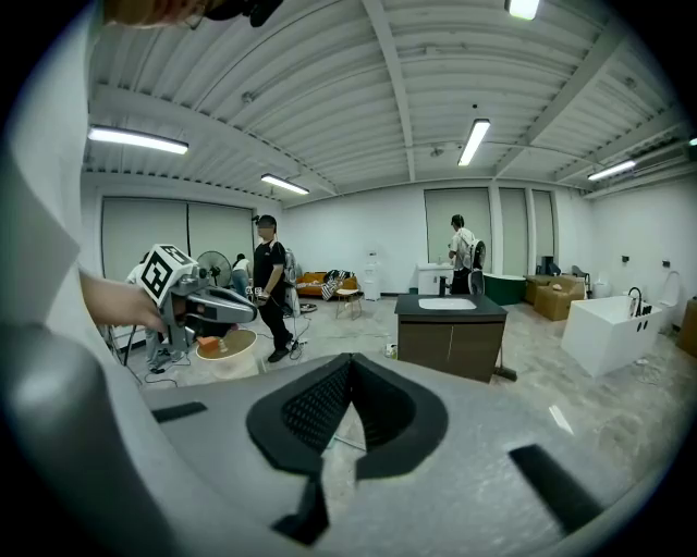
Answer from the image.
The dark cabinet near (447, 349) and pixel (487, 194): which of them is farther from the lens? Between the dark cabinet near (447, 349) and pixel (487, 194), the greater distance from the camera belongs to pixel (487, 194).
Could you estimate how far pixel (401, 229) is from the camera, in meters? The z-distance from the camera to pixel (401, 229) is 3.80 metres.
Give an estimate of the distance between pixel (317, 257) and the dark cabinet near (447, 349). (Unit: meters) The dark cabinet near (447, 349) lies at a distance from pixel (317, 257) of about 4.14 metres.
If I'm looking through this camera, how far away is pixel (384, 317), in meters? The estimated depth of pixel (384, 317) from the camera is 2.91 metres.
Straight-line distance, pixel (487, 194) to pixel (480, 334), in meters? The distance of pixel (487, 194) from pixel (480, 334) is about 3.87 metres.
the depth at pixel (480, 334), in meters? The z-distance from the camera to pixel (480, 334) is 0.95 metres.
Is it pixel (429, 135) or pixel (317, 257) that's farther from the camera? Checking pixel (429, 135) against pixel (317, 257), the farther from the camera turns out to be pixel (317, 257).
